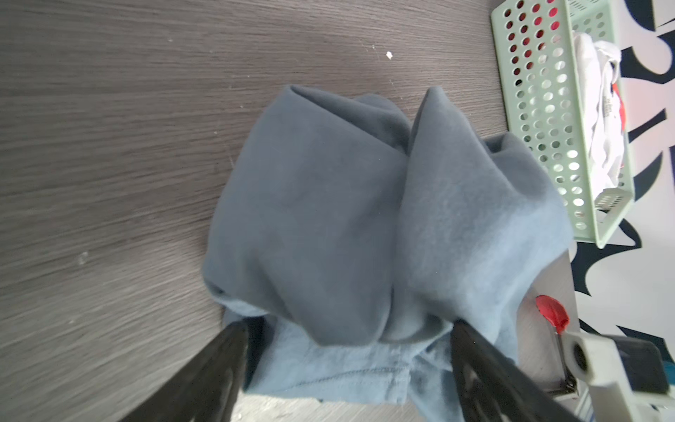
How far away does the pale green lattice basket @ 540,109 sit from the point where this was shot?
30.9 centimeters
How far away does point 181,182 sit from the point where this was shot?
13.8 centimeters
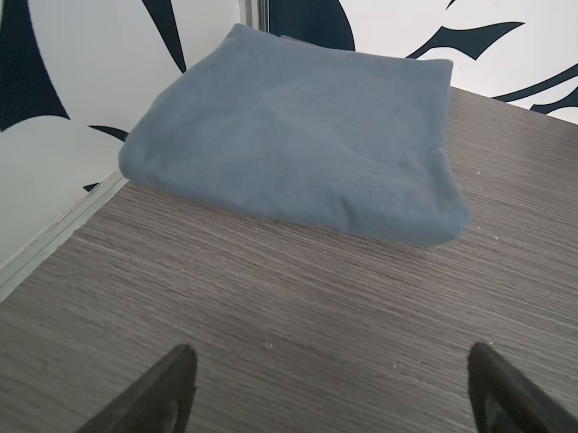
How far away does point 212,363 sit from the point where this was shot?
15.8 centimeters
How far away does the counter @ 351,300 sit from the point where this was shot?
17.8 centimeters
